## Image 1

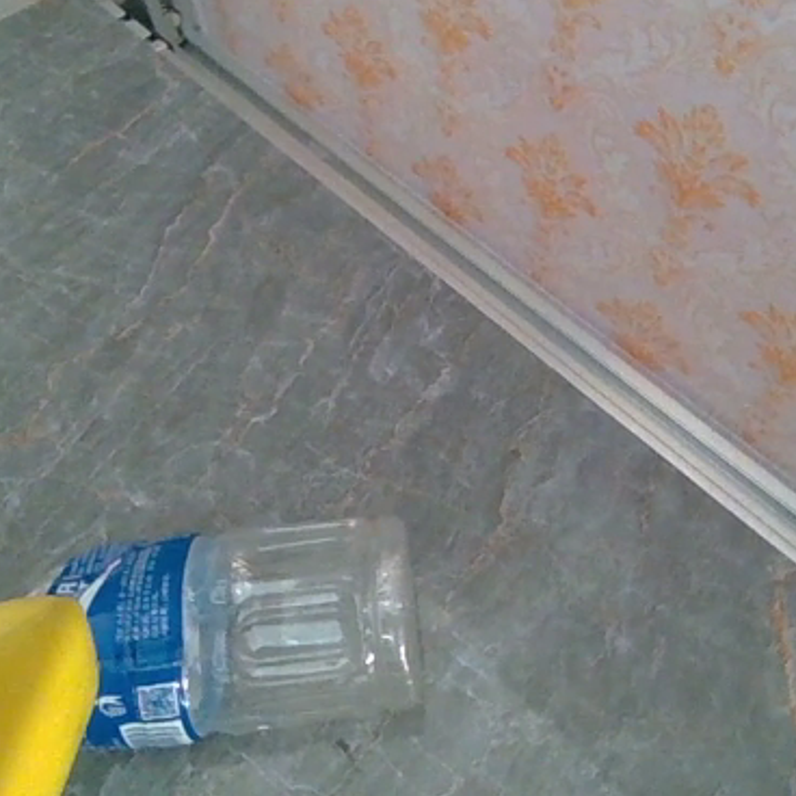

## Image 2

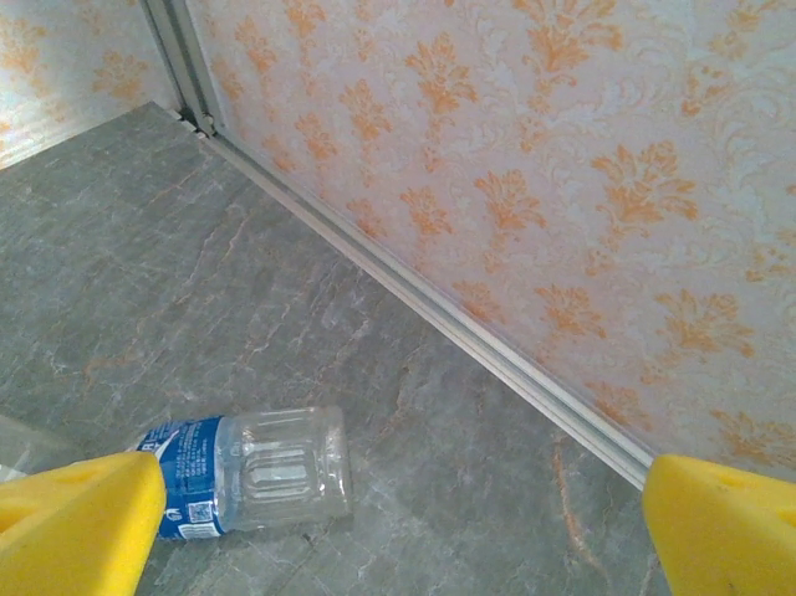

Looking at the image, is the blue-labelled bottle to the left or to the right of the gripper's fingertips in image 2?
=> left
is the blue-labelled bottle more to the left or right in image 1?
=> left
